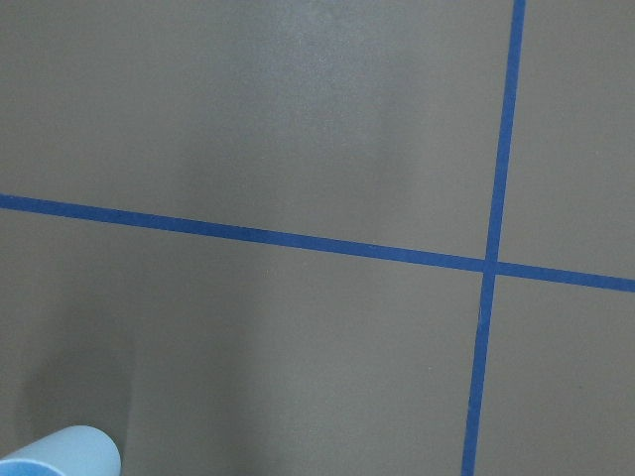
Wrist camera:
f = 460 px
- Let me know the depth of the spot at pixel (330, 264). (in m)
- 0.347 m
- Let me know the depth of the spot at pixel (256, 302). (in m)
- 0.341 m
- Let me know the depth of the spot at pixel (273, 358). (in m)
- 0.340 m
- Let me know the depth of the spot at pixel (511, 61). (in m)
- 0.365 m
